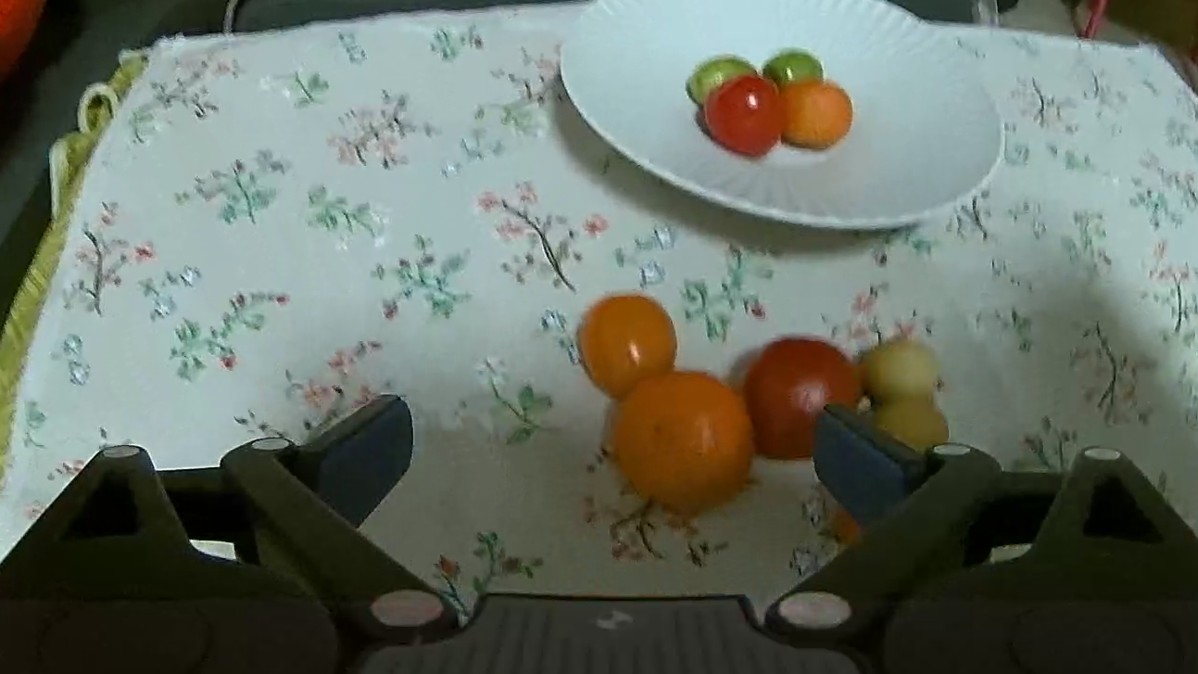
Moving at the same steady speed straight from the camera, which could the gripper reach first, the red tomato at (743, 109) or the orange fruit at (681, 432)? The orange fruit
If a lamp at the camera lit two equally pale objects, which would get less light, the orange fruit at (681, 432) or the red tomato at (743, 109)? The red tomato
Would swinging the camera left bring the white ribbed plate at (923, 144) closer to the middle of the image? No
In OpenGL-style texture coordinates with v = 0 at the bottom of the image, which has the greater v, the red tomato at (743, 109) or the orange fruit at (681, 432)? The red tomato
